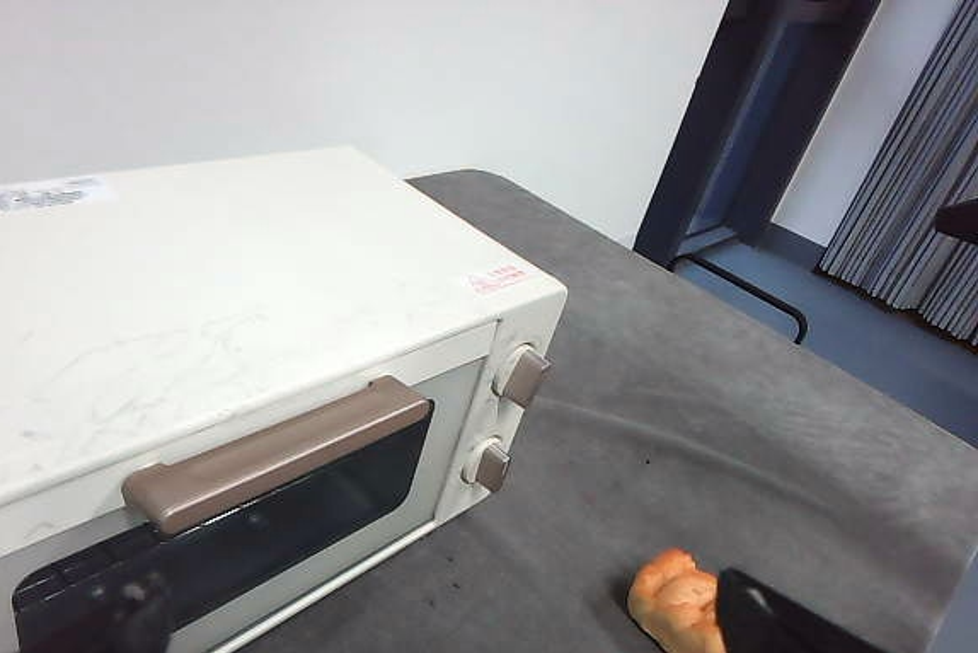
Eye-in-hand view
Because of the beige handle, which side of the frame is the risky lane, right or left?
Answer: left
To make the centring error on the beige handle worse, should the camera be rotated left or right?
Answer: right
